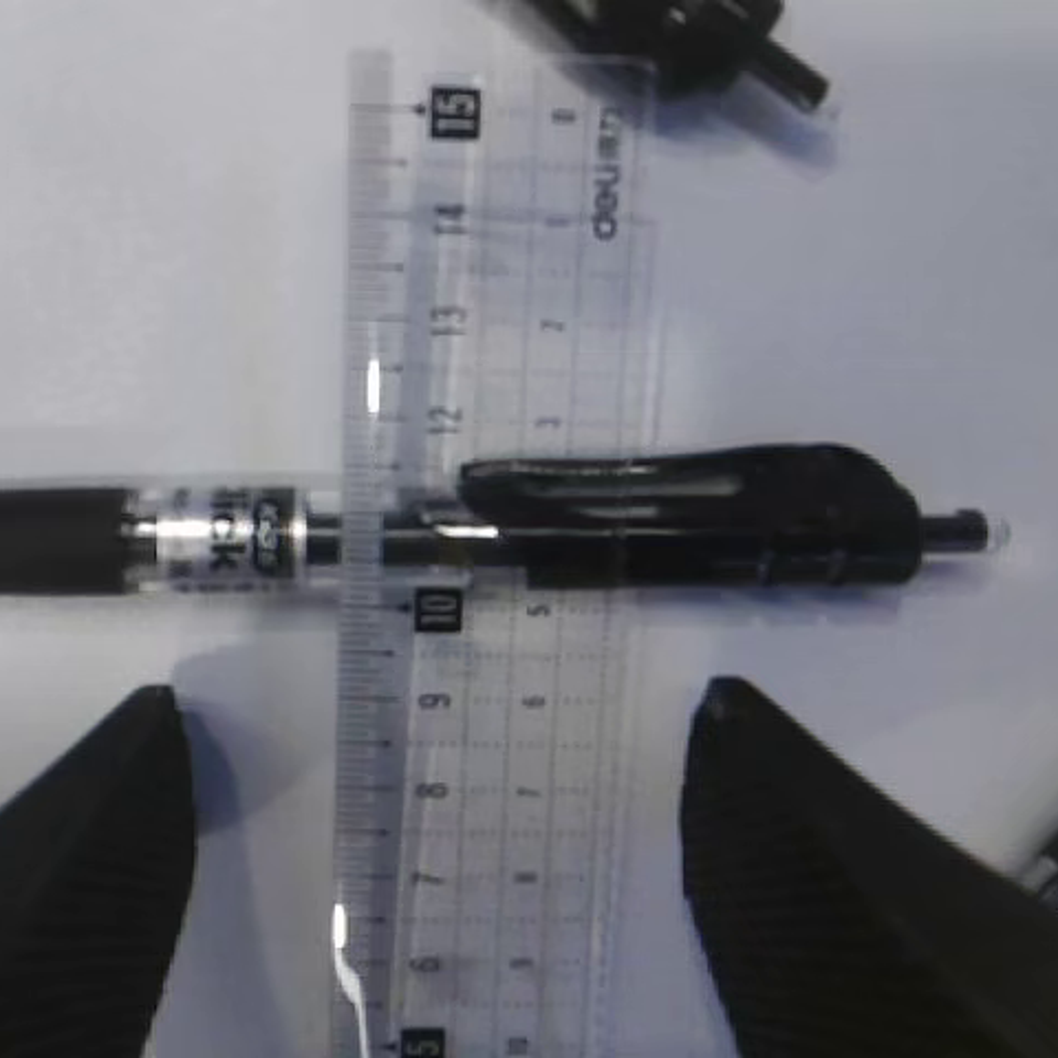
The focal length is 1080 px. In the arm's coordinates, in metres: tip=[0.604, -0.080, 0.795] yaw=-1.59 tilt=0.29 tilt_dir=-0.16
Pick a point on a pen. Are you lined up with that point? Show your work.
Pen: pixel (331, 536)
Going straight down, the gripper lands at: (430, 706)
Error right in the image ≈ -0.010 m
Error up in the image ≈ 0.020 m
Image right, in the arm's axes = (cos(yaw), sin(yaw)) = (cos(-1.59), sin(-1.59)) = (-0.019, -1.000)
Image up, in the arm's axes = (-sin(yaw), cos(yaw)) = (1.000, -0.019)
Move = error right × image right + error up × image up = -0.010 × (-0.019, -1.000) + 0.020 × (1.000, -0.019) = (0.020, 0.010) m
New position = tip + move = (0.604, -0.080) + (0.020, 0.010) = (0.624, -0.070) m
Distance to move = √(0.020² + 0.010²) = 0.022 m
Lined up (within 0.02 m)? 0.022 ≥ 0.02, so no
